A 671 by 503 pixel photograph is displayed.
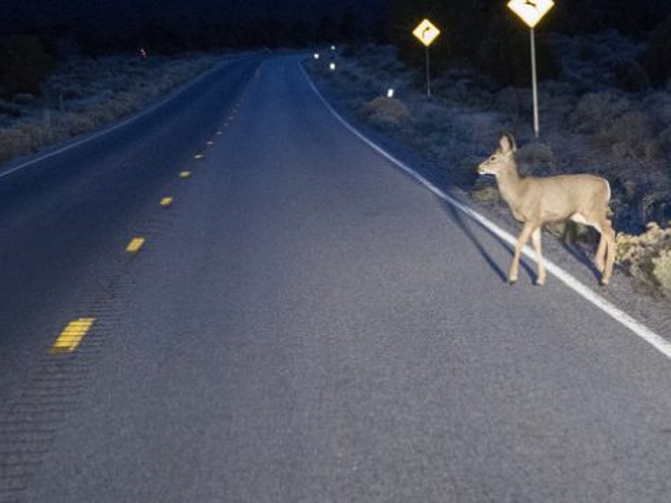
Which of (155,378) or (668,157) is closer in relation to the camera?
(155,378)

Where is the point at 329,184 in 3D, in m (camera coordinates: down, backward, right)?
(-1.15, -17.82, -0.10)

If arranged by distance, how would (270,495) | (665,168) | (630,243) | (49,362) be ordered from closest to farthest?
(270,495), (49,362), (630,243), (665,168)

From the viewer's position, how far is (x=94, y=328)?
8.47m

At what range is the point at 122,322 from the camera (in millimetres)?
8595

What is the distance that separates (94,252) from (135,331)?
165 inches

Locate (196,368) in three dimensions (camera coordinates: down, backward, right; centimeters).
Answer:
(80, -707, -95)

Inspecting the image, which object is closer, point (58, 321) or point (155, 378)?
point (155, 378)

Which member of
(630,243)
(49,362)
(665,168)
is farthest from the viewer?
(665,168)

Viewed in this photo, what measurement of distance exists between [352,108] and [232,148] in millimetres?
16032

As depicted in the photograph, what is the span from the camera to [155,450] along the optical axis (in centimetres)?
553

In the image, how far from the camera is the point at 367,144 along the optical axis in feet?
84.1

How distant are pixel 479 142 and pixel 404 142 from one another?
2713 millimetres

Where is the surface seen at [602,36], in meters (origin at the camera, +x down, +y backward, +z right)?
(-14.51, -69.37, 18.05)

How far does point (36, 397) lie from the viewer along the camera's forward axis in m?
6.65

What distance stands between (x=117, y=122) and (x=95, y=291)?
108 ft

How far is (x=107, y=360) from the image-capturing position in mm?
7431

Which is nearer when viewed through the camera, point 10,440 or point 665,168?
point 10,440

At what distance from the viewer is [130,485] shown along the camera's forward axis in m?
5.10

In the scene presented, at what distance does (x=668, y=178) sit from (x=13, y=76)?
47.8 m

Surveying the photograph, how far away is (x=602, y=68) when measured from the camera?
54.8 m

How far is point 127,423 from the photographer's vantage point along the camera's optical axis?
6.02 metres

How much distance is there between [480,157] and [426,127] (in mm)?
8532
